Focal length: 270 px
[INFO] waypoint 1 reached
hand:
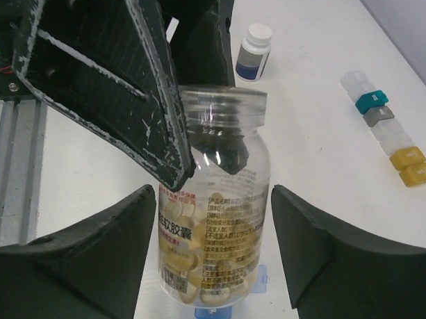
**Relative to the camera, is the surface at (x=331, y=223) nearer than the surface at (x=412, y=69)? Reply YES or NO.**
YES.

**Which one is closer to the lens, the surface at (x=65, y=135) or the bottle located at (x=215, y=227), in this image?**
The bottle located at (x=215, y=227).

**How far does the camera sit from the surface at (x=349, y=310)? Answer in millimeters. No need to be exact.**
69 millimeters.

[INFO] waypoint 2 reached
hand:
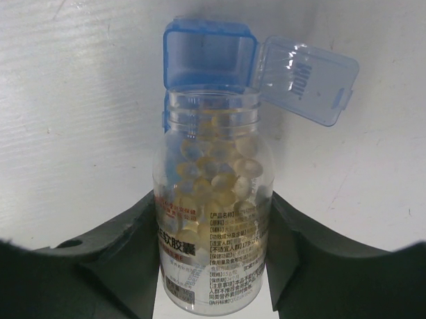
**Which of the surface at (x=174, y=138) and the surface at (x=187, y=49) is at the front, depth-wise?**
The surface at (x=174, y=138).

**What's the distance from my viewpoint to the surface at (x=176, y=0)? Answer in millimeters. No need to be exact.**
119 millimeters.

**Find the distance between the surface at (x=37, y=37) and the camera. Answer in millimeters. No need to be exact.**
124 millimeters.

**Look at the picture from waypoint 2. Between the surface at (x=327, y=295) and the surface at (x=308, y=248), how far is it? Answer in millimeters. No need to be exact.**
11 millimeters.

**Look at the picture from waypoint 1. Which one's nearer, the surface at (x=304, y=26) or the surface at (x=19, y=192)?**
The surface at (x=19, y=192).

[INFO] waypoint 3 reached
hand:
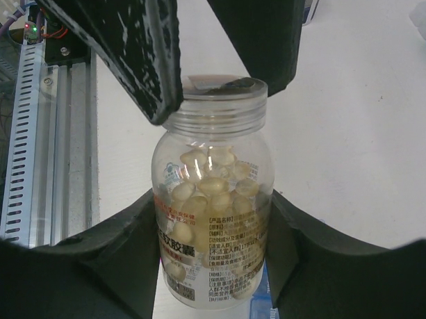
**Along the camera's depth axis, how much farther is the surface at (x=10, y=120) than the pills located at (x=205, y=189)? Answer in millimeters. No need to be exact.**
315 millimeters.

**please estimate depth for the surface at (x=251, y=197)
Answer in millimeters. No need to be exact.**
97 millimeters.

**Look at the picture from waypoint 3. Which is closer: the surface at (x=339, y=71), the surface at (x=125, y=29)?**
The surface at (x=125, y=29).

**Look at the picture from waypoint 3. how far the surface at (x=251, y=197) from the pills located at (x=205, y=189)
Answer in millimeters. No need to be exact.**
18 millimeters.

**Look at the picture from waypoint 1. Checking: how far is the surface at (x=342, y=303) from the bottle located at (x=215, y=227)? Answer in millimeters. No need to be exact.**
52 millimeters.

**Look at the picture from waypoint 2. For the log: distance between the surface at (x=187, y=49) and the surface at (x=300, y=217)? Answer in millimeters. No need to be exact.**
88 millimeters.

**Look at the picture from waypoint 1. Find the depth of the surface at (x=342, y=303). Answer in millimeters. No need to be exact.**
70 millimeters.

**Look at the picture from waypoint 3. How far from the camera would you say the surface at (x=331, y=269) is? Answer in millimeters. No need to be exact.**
58 millimeters.

